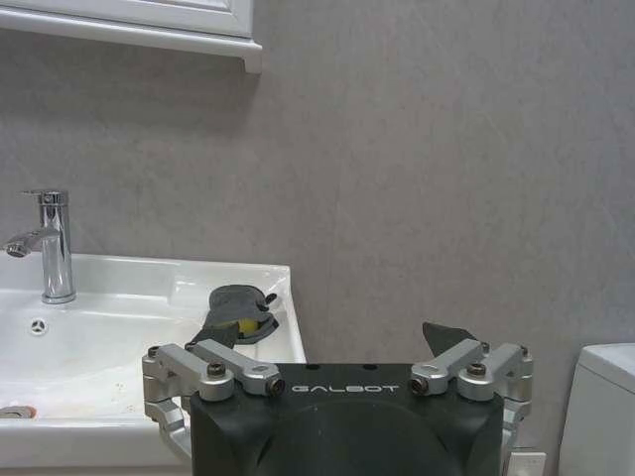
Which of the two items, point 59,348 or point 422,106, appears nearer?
point 59,348

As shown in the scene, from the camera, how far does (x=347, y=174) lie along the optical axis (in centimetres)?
77.7

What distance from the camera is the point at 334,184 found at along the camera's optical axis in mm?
778

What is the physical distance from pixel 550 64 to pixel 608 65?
13.4 cm

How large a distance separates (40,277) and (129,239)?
167 millimetres

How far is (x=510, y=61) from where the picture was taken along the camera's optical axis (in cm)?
77.6

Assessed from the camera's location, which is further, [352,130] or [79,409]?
[352,130]

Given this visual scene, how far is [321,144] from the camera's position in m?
0.761

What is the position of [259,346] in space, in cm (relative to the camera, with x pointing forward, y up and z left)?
(54.5, -14.9, 7.4)

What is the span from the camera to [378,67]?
74.8cm

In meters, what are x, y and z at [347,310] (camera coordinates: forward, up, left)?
(0.824, -0.149, -0.078)

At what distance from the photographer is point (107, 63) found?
2.262 feet

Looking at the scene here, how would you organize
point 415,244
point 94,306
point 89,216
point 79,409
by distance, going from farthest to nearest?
point 415,244
point 89,216
point 94,306
point 79,409

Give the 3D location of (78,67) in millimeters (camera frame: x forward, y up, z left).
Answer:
(684, 312, 418)

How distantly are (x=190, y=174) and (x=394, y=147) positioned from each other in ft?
1.330

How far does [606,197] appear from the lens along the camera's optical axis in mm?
841

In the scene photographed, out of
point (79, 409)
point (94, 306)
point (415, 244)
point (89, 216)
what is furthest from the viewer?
point (415, 244)

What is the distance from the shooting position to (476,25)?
75.7 cm

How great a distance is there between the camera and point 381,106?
2.496ft

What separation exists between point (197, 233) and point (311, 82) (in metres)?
0.366

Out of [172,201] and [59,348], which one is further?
[172,201]

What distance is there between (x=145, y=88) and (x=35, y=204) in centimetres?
29.8

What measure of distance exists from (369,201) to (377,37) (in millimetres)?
319
